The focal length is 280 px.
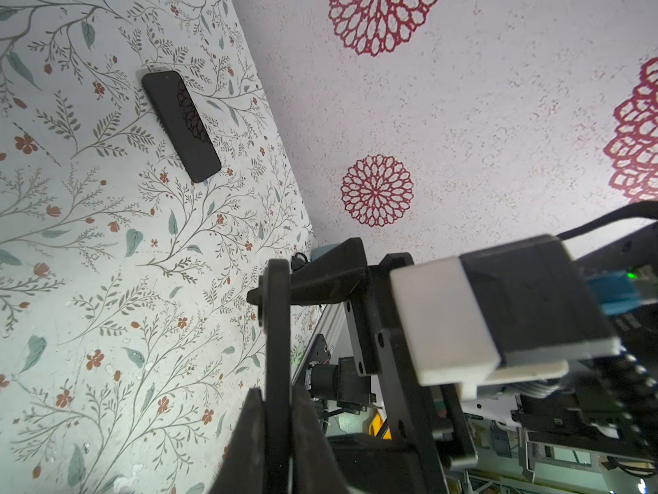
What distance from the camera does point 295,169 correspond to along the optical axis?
74.3 cm

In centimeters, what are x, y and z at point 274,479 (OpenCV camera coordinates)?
(-1.4, 5.6, 7.0)

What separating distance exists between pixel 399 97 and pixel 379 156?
118 millimetres

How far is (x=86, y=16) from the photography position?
274mm

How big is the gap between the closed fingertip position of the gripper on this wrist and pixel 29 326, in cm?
25.9

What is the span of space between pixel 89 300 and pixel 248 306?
24.1cm

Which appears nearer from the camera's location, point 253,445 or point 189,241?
point 253,445

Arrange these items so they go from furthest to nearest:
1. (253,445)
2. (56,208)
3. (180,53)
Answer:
(180,53), (56,208), (253,445)

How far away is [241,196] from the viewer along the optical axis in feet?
1.582

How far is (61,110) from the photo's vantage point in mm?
237

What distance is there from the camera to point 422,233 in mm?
735

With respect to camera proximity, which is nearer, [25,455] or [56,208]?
[25,455]

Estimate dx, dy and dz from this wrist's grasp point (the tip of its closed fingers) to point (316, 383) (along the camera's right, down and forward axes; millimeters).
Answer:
(-12, 207, 470)

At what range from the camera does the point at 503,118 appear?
0.600 metres

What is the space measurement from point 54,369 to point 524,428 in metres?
0.542

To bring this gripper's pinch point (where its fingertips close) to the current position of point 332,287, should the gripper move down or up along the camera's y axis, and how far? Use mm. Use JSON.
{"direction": "up", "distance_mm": 25}

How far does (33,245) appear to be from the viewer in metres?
0.203

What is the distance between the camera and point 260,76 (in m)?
0.662

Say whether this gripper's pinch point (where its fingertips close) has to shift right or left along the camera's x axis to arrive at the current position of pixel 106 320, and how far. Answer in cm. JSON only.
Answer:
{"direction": "left", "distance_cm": 21.3}

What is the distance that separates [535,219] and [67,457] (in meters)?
0.829

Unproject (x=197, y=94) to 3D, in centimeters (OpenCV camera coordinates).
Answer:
(-21.7, -23.5, 42.0)

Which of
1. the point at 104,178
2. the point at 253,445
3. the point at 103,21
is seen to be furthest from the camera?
the point at 103,21

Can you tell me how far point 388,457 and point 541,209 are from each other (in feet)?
2.228

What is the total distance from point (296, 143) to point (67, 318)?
1.980ft

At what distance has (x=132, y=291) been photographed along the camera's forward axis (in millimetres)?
279

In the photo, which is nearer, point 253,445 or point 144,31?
point 253,445

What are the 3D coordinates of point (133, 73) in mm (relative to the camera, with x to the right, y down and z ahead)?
(-255, -213, 319)
